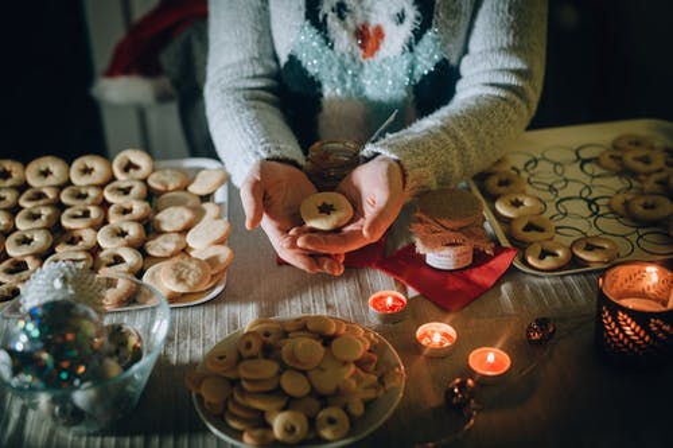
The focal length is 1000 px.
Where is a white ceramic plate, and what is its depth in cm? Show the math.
Pixel: (358, 425)
Endpoints: (199, 415), (401, 396)
Span in the image = sqrt((401 - 199)^2 + (415 - 396)^2) = 203 px
Real span ≈ 19.6 cm
Distance from the camera = focal length * real span / span in the image = 1000 * 19.6 / 203 = 96.6 cm
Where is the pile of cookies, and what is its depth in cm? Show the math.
Pixel: (294, 380)
Endpoints: (189, 388), (401, 369)
Span in the image = sqrt((401 - 189)^2 + (388 - 369)^2) = 213 px
Real span ≈ 20.9 cm
Distance from the camera = focal length * real span / span in the image = 1000 * 20.9 / 213 = 98.1 cm
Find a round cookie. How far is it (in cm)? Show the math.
Pixel: (326, 210)
Endpoints: (299, 211), (351, 210)
Span in the image = sqrt((351 - 299)^2 + (211 - 210)^2) = 52 px
Real span ≈ 6.2 cm
Distance from the camera = focal length * real span / span in the image = 1000 * 6.2 / 52 = 119.2 cm
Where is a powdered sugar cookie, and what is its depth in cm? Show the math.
Pixel: (209, 233)
Endpoints: (187, 241), (230, 225)
Span in the image = sqrt((230 - 187)^2 + (241 - 225)^2) = 46 px
Real span ≈ 5.7 cm
Distance from the camera = focal length * real span / span in the image = 1000 * 5.7 / 46 = 123.9 cm
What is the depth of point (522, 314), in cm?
111.3
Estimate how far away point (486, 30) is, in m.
1.30
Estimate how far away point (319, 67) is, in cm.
133.5
